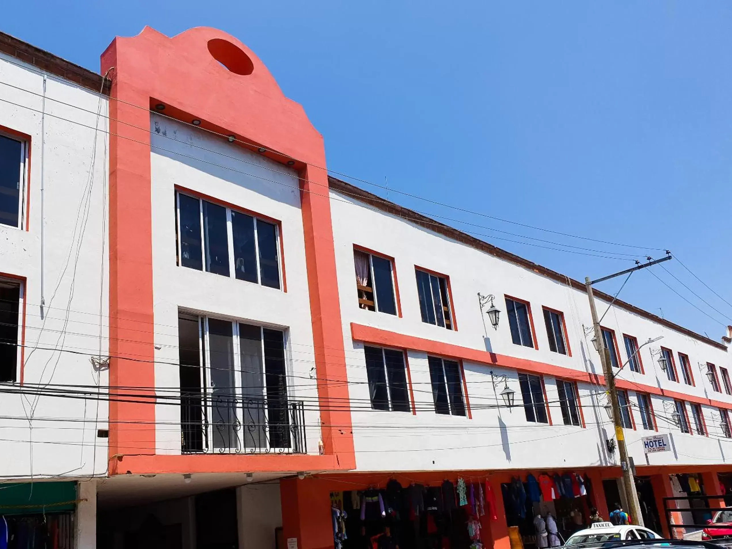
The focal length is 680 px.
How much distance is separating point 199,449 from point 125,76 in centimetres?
696

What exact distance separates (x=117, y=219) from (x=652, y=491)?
1026 inches

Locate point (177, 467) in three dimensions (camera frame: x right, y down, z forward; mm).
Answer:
(-3054, 3121, 10911)

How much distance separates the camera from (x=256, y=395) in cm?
1311

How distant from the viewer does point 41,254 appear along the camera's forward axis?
10586mm

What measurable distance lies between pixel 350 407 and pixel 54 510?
20.5 feet

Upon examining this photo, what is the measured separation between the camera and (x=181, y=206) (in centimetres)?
1320

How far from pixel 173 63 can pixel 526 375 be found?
14.0 m

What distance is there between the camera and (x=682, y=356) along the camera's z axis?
34.2 meters

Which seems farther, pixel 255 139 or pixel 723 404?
pixel 723 404

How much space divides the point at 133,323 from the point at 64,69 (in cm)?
471

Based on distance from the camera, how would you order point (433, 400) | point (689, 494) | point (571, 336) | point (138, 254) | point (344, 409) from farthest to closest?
point (689, 494) → point (571, 336) → point (433, 400) → point (344, 409) → point (138, 254)

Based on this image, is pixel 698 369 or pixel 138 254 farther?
pixel 698 369

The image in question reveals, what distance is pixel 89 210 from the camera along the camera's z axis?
37.8 feet

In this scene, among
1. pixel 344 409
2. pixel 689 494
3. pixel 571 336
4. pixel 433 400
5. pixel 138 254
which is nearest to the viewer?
pixel 138 254

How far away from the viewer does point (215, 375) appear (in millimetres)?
12481

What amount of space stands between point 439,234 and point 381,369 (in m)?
5.22

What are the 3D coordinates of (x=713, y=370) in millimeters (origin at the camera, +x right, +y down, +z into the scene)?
(18678, 5164, 37074)

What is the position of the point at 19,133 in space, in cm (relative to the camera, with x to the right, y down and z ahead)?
(-566, -230, 1097)

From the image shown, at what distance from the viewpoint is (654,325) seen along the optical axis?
32.2 meters

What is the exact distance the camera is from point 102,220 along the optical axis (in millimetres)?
11655

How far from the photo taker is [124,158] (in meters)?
12.1
